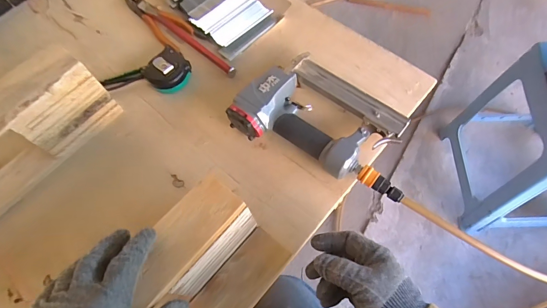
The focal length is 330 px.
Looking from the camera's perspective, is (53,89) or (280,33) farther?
(280,33)

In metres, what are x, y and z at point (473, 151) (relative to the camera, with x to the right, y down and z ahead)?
(0.676, -0.010, 1.071)

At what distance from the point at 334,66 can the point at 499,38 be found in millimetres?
1027

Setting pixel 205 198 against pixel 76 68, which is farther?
pixel 76 68

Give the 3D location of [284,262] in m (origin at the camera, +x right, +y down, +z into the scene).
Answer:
(0.016, 0.141, 0.425)

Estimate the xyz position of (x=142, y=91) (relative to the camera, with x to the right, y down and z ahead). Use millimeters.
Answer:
(-212, -101, 579)

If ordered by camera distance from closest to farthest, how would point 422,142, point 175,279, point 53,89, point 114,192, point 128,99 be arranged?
point 175,279 → point 53,89 → point 114,192 → point 128,99 → point 422,142

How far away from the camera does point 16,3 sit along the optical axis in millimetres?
703

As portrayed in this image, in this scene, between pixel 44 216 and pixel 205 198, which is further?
pixel 44 216

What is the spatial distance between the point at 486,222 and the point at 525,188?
179mm

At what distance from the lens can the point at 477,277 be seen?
35.45 inches

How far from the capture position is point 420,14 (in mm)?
1320

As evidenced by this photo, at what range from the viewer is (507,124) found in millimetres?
1056

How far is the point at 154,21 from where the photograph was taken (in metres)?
0.63

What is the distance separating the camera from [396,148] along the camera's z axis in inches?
43.60

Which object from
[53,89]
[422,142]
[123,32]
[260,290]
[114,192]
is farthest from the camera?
[422,142]

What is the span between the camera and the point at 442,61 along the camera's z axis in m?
1.21

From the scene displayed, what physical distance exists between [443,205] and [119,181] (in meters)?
0.92

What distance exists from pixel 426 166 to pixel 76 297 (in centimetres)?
104.0

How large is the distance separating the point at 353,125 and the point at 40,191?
0.47m

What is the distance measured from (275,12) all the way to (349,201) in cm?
65.8

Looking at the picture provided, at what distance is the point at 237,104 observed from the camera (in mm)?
489

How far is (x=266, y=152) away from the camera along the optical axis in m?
0.51
